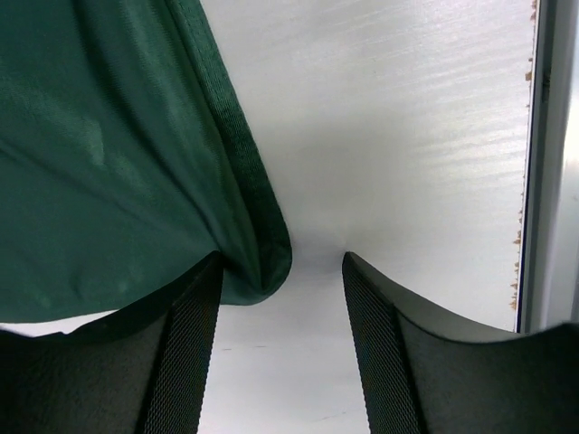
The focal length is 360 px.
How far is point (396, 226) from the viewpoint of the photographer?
0.138m

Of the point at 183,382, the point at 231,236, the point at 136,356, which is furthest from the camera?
the point at 231,236

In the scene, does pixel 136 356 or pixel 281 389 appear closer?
pixel 136 356

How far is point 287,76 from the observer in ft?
0.384

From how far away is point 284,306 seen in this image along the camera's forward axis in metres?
0.168

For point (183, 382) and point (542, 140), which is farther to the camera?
point (542, 140)

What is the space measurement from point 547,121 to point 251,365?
173mm

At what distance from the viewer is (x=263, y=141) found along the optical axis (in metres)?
0.130

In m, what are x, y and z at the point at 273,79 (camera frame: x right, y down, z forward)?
(-0.006, -0.047, 0.118)

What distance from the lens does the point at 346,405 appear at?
0.653 ft

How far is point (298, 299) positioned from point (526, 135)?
11.0cm

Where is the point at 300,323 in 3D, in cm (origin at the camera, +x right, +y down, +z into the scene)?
(0.5, 5.1, 17.2)

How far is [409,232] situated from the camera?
0.454 feet

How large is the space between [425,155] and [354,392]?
137 mm

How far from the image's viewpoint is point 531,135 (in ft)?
0.374

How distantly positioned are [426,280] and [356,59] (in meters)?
0.092

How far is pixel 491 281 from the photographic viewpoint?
0.143 metres
